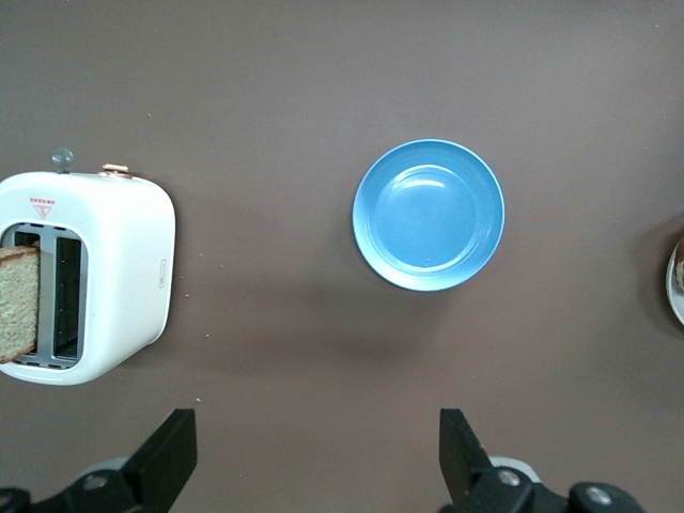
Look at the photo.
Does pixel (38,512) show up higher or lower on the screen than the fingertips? In the picture, pixel (38,512) appears lower than the fingertips.
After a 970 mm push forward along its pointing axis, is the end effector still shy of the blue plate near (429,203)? no
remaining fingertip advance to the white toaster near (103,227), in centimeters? Estimated 25.3 cm.
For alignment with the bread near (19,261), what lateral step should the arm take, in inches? From here, 12.0 in to the left.
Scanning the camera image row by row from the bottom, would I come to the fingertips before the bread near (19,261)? Yes.
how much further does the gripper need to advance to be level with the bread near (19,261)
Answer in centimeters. 23.6 cm along the approach axis.
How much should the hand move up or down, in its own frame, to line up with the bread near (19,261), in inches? In the gripper's own frame, the vertical correction needed to align with the bread near (19,261) is 1.6 in up.
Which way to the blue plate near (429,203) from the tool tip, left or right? Easy: right.
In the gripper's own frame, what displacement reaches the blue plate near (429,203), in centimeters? Move the gripper 12.1 cm to the right, 10.5 cm up and 40.2 cm forward.
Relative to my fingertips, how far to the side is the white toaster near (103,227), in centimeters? My estimate is 23.2 cm to the left.
